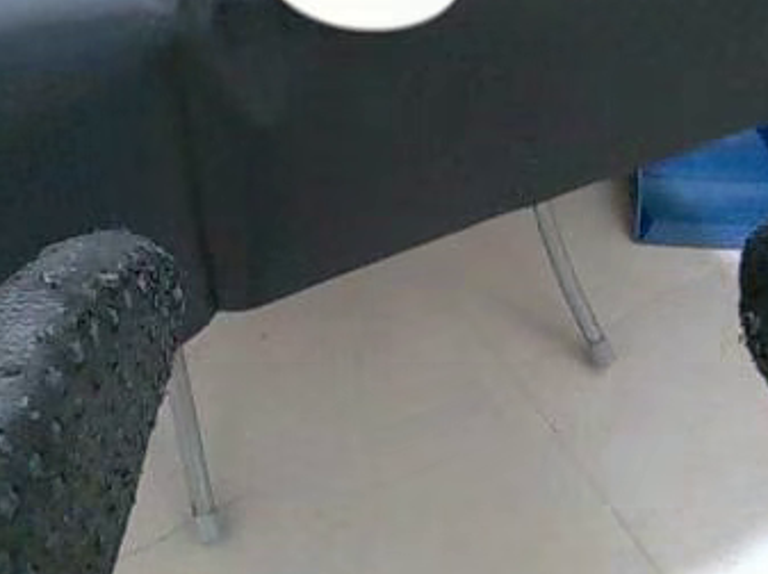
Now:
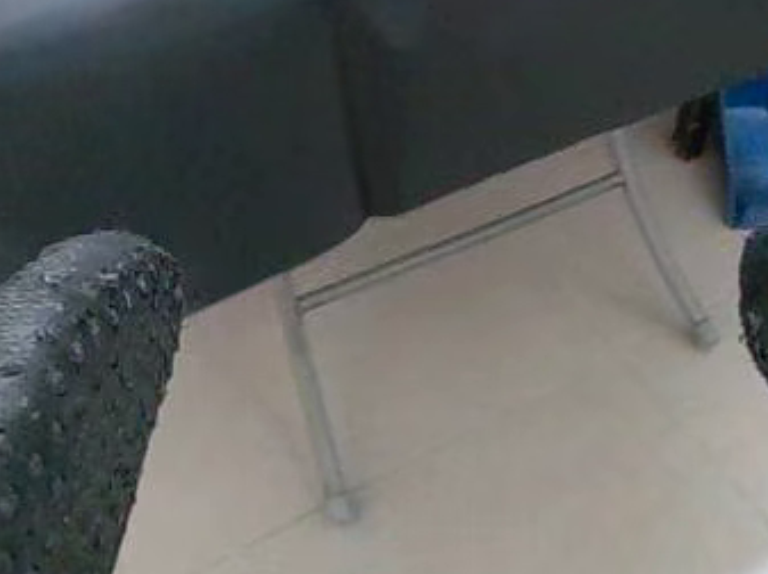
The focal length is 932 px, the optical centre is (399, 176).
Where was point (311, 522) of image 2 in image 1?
[176, 542]
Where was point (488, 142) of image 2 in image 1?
[376, 230]
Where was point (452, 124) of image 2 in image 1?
[331, 211]
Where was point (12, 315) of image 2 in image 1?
on the gripper
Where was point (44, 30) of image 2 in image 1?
out of view
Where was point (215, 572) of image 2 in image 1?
out of view
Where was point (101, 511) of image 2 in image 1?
on the gripper
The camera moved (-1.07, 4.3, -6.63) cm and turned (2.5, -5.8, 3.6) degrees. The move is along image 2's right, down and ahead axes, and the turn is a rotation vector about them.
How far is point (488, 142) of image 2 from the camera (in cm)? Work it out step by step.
Match in image 1: (376, 230)
Lens distortion: small
Without the rotation = (376, 230) rotated by (-2.5, 5.8, -3.6) degrees = (475, 270)
Parallax in y = 270 − 142 = 128 px
Pixels from centre = 270 − 176 = 94 px
Depth = (focal length × move down − pixels from centre × move ahead) / parallax = (932 × 4.3 − 94 × (-6.63)) / 128 = (4007.6 − (-623.22)) / 128 = 4630.82 / 128 = 36.2 cm
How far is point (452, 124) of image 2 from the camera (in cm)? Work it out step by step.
Match in image 1: (331, 211)
Lens distortion: small
Without the rotation = (331, 211) rotated by (-2.5, 5.8, -3.6) degrees = (429, 253)
Parallax in y = 253 − 124 = 129 px
Pixels from centre = 253 − 176 = 77 px
Depth = (focal length × move down − pixels from centre × move ahead) / parallax = (932 × 4.3 − 77 × (-6.63)) / 129 = (4007.6 − (-510.51)) / 129 = 4518.11 / 129 = 35.0 cm
